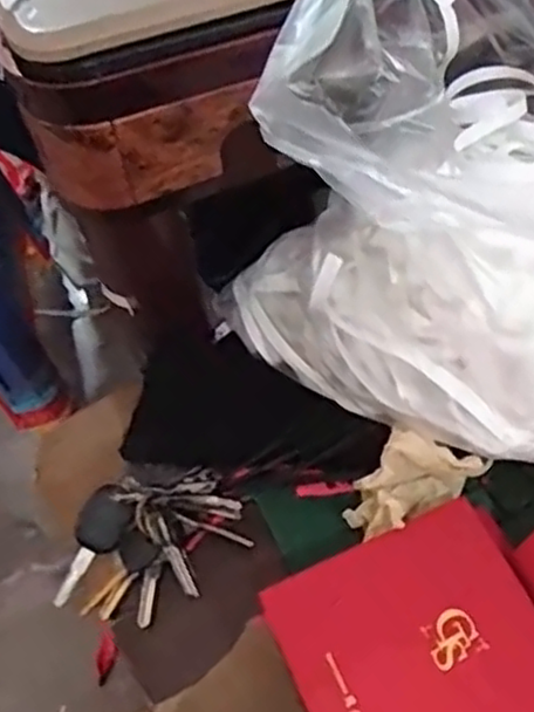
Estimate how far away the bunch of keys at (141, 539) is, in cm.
51.2
